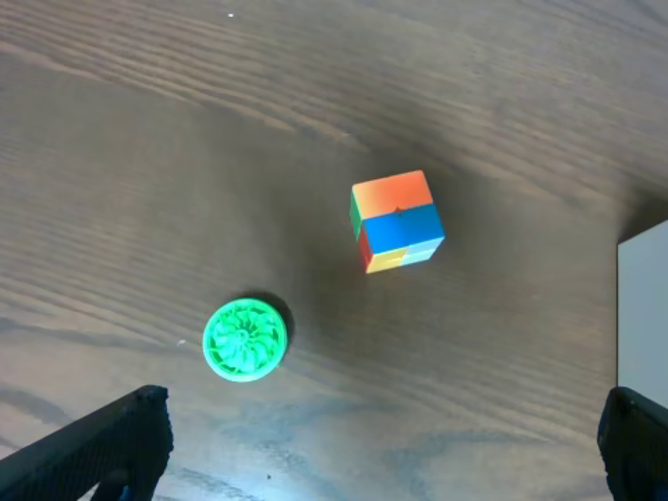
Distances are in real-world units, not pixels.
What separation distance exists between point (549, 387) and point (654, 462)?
26.1 centimetres

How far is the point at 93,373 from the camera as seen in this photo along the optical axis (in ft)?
1.002

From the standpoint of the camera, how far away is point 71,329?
0.314m

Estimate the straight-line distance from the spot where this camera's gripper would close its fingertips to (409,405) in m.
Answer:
0.223

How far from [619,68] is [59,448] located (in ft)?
1.575

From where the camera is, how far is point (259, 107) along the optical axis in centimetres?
36.6

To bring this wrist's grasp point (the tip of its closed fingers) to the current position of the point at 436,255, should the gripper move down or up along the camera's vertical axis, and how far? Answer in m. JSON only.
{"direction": "up", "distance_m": 0.030}

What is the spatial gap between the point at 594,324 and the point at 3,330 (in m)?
0.408

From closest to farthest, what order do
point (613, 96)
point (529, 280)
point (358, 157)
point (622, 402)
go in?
point (622, 402)
point (529, 280)
point (358, 157)
point (613, 96)

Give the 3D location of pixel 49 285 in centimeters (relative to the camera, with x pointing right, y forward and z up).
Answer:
(-19.0, 32.2, -2.4)

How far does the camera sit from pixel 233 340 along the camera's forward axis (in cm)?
28.9

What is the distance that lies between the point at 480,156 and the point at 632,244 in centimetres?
13.3

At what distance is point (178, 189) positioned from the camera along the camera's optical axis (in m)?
0.344

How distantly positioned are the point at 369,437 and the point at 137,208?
9.00 inches

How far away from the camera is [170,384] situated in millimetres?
304

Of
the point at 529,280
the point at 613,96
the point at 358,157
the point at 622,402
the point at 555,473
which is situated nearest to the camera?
the point at 622,402

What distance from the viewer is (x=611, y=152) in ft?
1.187

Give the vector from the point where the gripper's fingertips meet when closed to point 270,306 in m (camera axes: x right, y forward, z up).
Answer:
(-0.049, 0.202, -0.002)

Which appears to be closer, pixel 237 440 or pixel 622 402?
pixel 622 402

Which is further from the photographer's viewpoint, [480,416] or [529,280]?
[529,280]

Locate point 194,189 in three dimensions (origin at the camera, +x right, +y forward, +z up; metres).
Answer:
(-0.102, 0.344, 0.044)

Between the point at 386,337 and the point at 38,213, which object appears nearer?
the point at 386,337

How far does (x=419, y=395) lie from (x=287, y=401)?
0.089 metres

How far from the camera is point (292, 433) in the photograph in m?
0.296

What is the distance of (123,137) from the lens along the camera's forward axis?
0.356m

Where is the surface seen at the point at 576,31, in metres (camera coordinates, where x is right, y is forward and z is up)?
(0.226, 0.398, 0.205)

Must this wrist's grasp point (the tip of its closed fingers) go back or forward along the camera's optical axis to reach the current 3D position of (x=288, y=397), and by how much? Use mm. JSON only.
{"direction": "forward", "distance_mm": 208}
